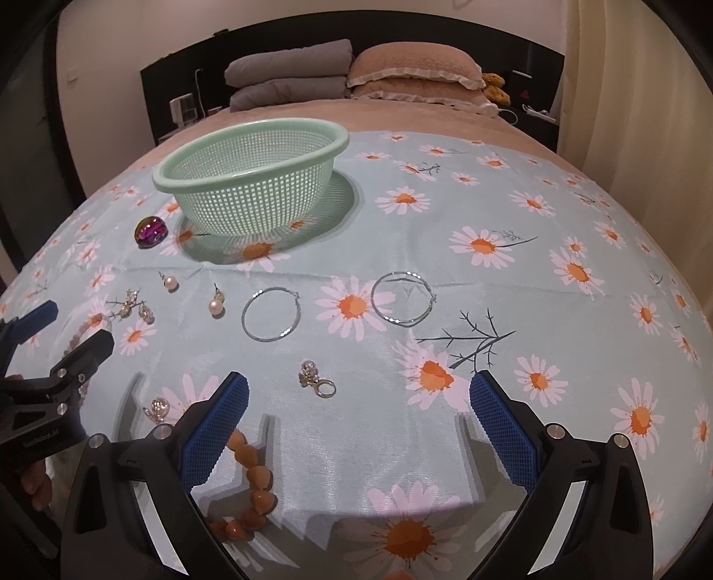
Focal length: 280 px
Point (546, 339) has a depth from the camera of 0.16 meters.
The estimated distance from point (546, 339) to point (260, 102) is 1.43 meters.
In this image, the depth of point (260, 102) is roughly 1.02 meters.
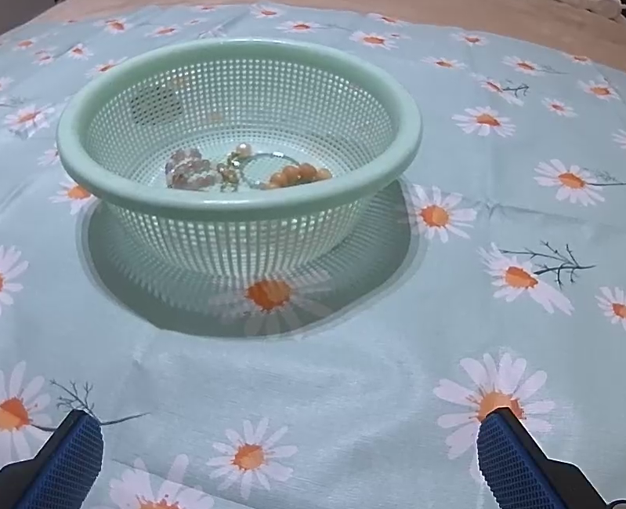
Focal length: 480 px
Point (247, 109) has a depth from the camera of 0.36 meters.
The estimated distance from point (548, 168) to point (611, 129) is 0.16 meters.
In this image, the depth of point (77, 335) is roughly 0.23 meters.
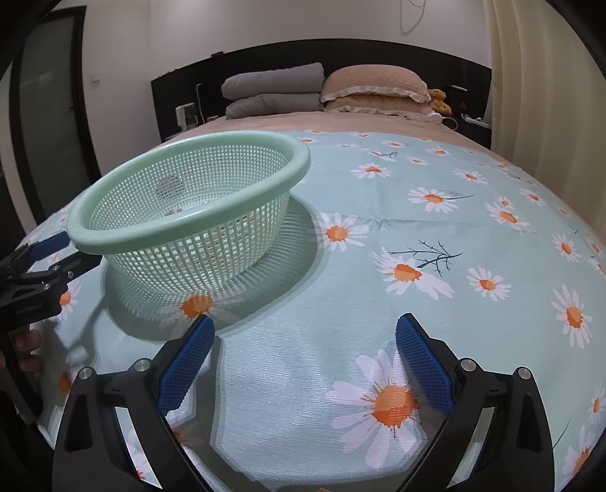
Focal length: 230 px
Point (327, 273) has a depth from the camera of 0.16 meters.
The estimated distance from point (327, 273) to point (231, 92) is 1.50 meters.
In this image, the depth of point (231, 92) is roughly 1.16 meters.
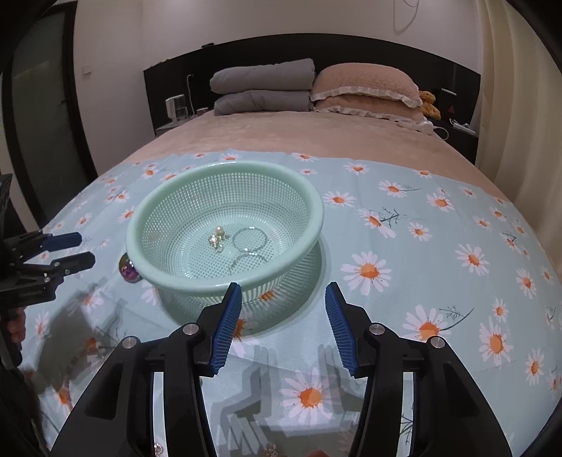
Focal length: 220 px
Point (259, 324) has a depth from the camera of 0.19 meters.
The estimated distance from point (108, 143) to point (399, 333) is 2.17 meters.
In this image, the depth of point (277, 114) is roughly 1.02 meters.
